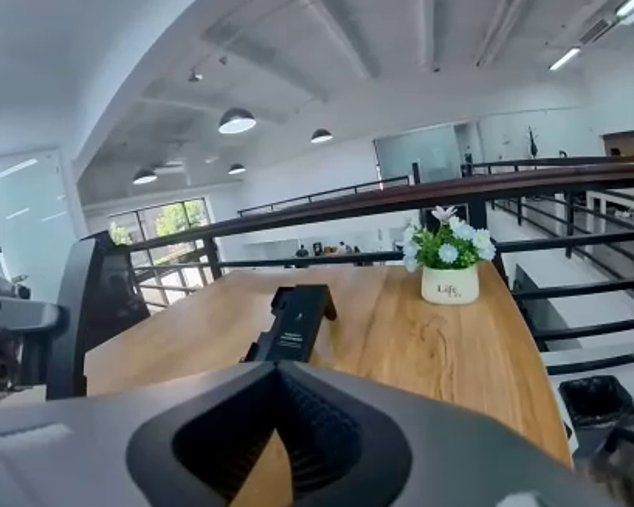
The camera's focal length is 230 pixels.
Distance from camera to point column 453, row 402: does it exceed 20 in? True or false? False.
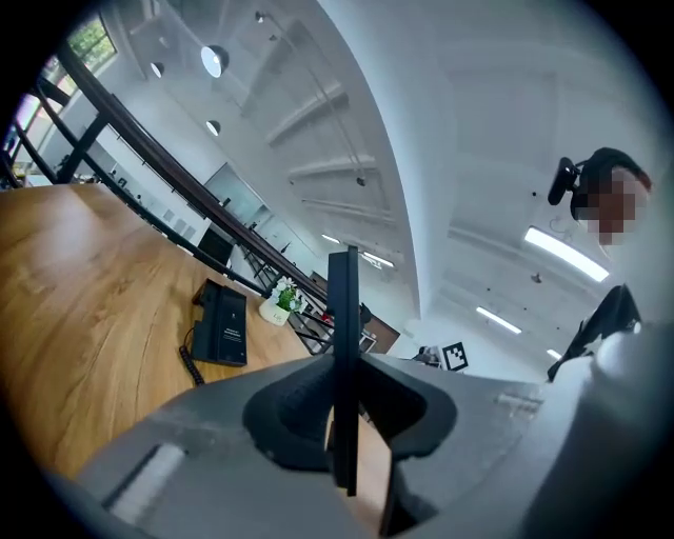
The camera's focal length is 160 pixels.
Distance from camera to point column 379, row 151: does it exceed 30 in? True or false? True.
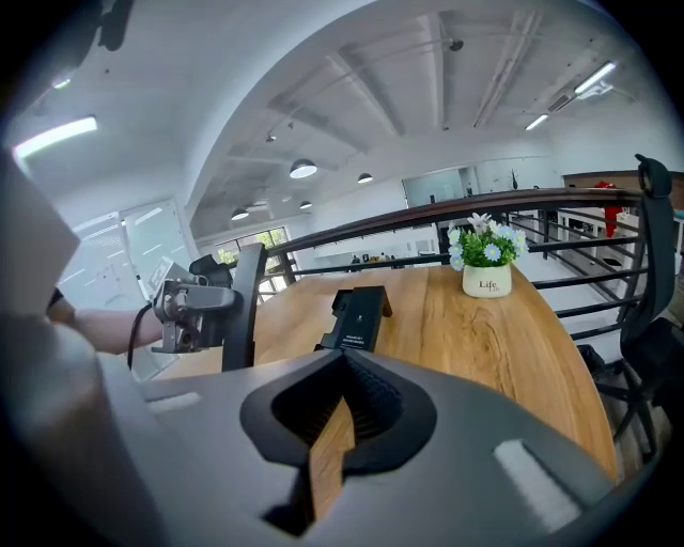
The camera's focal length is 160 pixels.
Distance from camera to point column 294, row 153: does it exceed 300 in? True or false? False.
